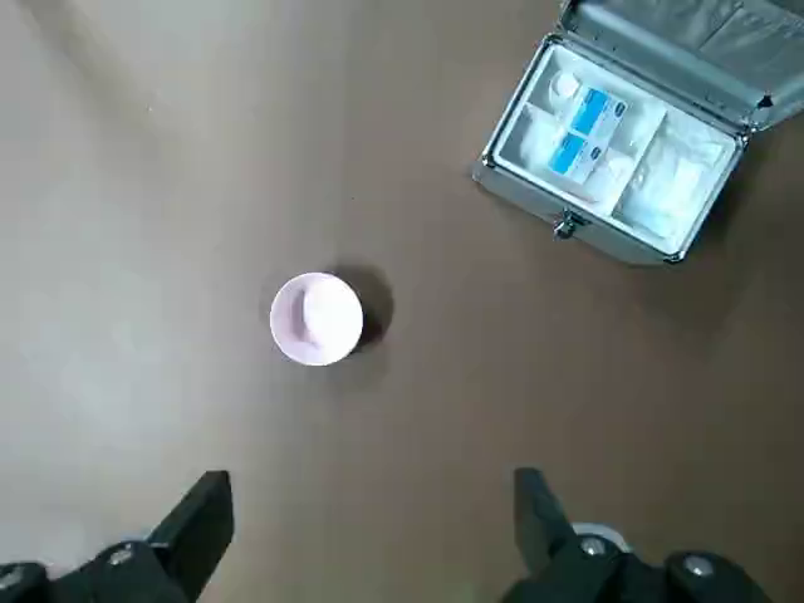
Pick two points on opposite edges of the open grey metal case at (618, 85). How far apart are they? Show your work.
Actual size ≈ 25.1 cm
Edges: (541, 43), (742, 152)
Apparent size = √((742 - 541)² + (152 - 43)²) = 229 px
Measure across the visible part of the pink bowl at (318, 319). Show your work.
Actual size ≈ 12.1 cm
Edges: (316, 273), (316, 366)
Apparent size = 366 - 273 = 93 px
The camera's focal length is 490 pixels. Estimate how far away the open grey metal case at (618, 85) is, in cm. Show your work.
Depth = focal length · actual size / apparent size = 490 · 25.1 / 229 = 53.7 cm
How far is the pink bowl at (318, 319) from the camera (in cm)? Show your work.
Depth = focal length · actual size / apparent size = 490 · 12.1 / 93 = 63.8 cm
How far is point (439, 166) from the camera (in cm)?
64.8
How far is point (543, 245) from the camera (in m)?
0.651
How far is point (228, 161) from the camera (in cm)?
65.6
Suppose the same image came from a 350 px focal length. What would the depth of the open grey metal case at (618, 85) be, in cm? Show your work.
Depth = focal length · actual size / apparent size = 350 · 25.1 / 229 = 38.4 cm
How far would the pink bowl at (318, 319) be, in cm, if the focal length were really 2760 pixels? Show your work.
Depth = focal length · actual size / apparent size = 2760 · 12.1 / 93 = 359.1 cm
